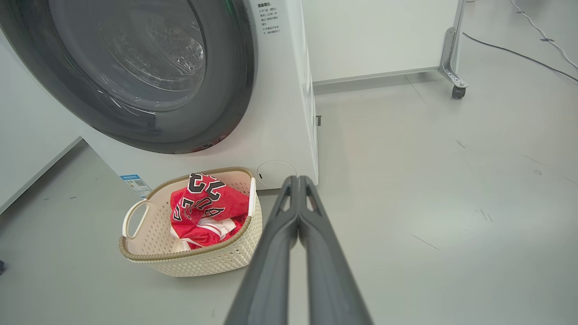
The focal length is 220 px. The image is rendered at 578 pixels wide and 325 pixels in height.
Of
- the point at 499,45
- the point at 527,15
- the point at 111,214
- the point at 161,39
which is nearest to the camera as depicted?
the point at 161,39

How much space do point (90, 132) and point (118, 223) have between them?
12.32 inches

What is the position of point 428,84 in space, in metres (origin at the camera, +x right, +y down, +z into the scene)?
(0.614, -0.336, 0.953)

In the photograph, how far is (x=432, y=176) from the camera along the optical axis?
0.582 metres

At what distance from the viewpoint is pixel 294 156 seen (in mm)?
535

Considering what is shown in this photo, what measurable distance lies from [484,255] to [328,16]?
0.891 metres

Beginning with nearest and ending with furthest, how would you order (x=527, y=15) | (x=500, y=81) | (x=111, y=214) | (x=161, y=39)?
(x=161, y=39)
(x=111, y=214)
(x=500, y=81)
(x=527, y=15)

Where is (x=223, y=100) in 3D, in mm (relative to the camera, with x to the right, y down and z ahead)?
(-116, -111, 403)

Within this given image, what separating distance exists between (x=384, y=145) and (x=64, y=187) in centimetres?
128.4

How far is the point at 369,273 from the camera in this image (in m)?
0.433

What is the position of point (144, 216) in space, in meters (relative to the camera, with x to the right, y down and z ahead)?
(-0.325, 0.126, 0.502)

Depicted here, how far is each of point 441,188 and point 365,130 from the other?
31.7 cm

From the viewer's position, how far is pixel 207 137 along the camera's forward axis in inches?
18.07

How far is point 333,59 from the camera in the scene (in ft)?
3.152

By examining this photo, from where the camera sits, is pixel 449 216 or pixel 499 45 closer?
pixel 449 216

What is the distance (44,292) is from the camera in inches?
21.46

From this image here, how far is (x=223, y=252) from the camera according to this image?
0.410 meters

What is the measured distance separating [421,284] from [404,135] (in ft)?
1.576

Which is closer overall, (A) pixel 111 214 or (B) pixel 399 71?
(A) pixel 111 214

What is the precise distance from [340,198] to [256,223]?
236 millimetres

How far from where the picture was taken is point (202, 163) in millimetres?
571

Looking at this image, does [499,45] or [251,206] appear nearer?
[251,206]

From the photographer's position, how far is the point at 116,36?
1.417ft
